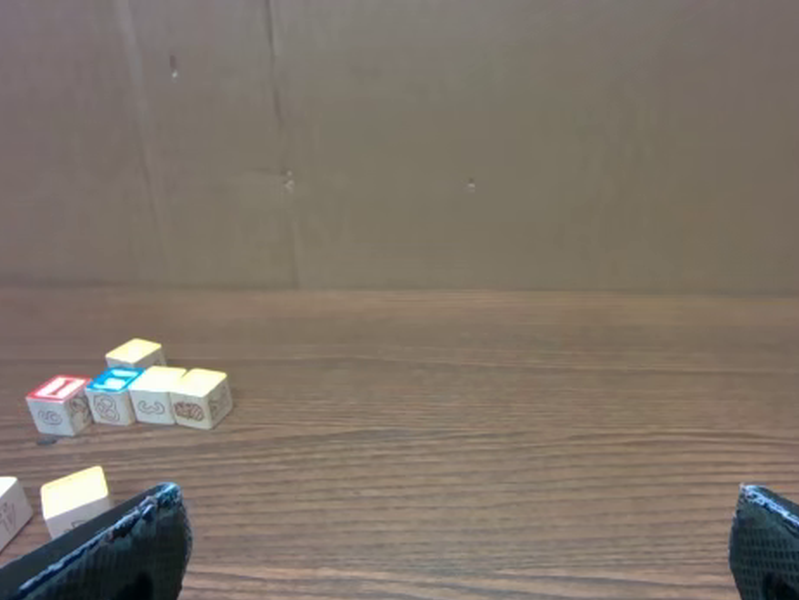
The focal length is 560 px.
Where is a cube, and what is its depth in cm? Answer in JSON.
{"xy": [58, 401], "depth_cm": 38.8}
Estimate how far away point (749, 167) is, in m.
0.583
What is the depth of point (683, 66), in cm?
54.2
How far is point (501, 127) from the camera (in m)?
0.565
